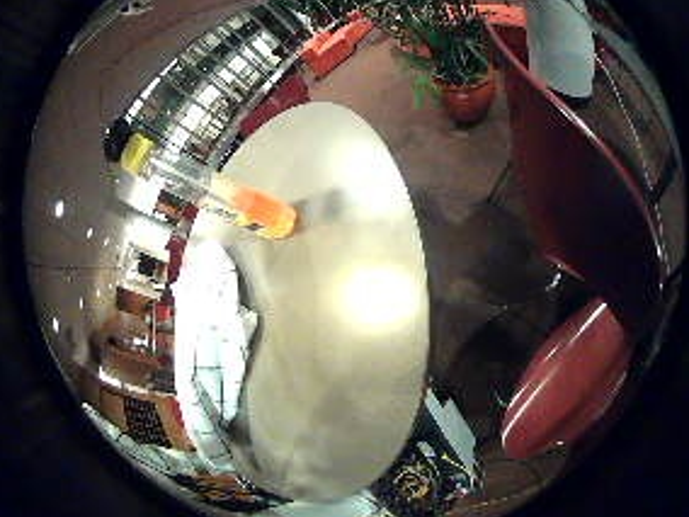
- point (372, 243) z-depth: 14.4 cm.
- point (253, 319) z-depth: 20.8 cm.
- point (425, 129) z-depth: 98.1 cm.
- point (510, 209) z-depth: 63.8 cm.
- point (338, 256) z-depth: 16.2 cm.
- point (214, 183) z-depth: 13.8 cm.
